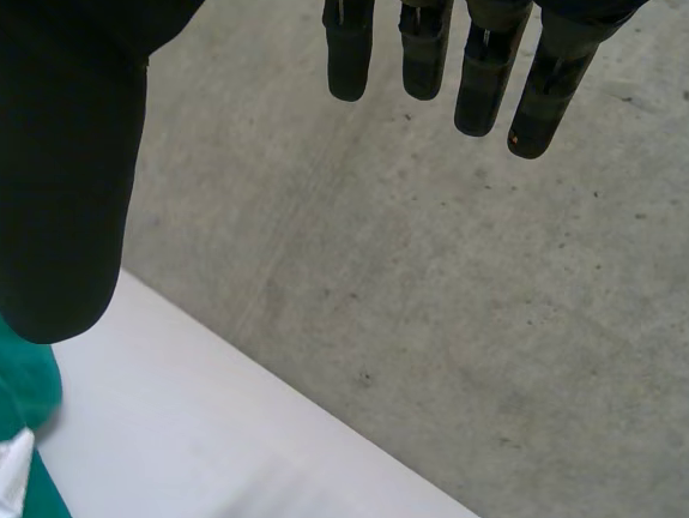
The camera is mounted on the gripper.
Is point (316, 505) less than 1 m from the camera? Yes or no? Yes.
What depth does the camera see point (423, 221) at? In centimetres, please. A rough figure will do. ~66 cm.
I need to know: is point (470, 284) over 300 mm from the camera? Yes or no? Yes.
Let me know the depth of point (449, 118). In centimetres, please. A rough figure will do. ~65 cm.
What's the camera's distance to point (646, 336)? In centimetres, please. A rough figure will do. ~59 cm.
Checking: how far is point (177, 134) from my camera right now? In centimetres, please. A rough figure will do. ~76 cm.
